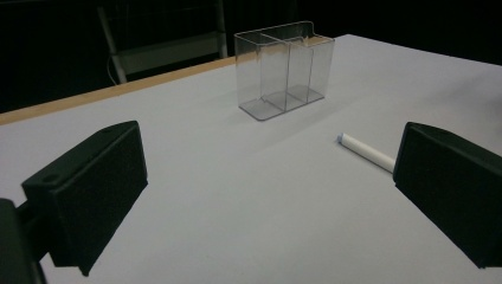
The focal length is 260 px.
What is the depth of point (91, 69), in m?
1.588
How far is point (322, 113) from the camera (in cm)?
36.3
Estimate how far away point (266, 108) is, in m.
0.356
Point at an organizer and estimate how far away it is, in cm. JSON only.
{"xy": [284, 70], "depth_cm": 32.9}
